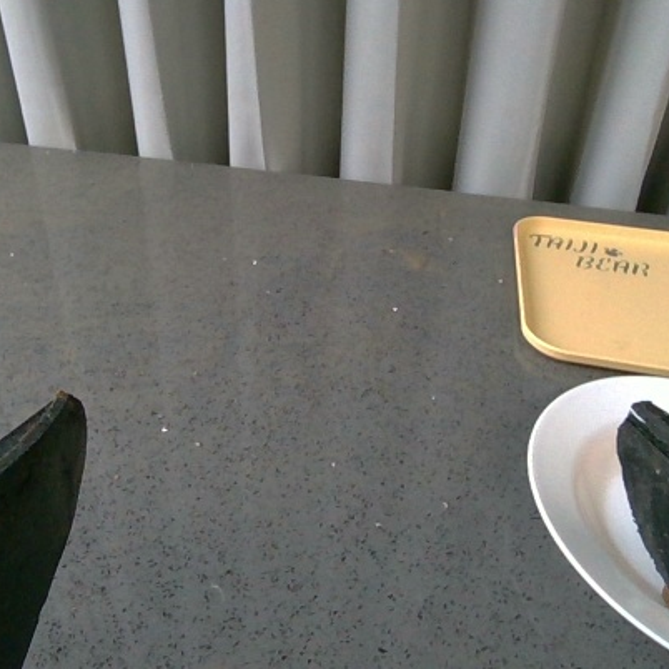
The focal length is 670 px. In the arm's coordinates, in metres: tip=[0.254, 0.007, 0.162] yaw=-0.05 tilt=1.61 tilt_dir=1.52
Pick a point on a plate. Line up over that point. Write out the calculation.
Plate: pixel (574, 468)
Where the gripper would land: below the image
Gap right in the image ≈ 0.164 m
Gap up in the image ≈ 0.205 m
Image right, in the arm's axes = (cos(yaw), sin(yaw)) = (cos(-0.05), sin(-0.05)) = (0.999, -0.050)
Image up, in the arm's axes = (-sin(yaw), cos(yaw)) = (0.050, 0.999)
Move = gap right × image right + gap up × image up = 0.164 × (0.999, -0.050) + 0.205 × (0.050, 0.999) = (0.174, 0.197) m
New position = tip + move = (0.254, 0.007) + (0.174, 0.197) = (0.428, 0.204) m
Distance to move = √(0.174² + 0.197²) = 0.263 m
Already lined up (within 0.02 m)? 0.263 ≥ 0.02, so no
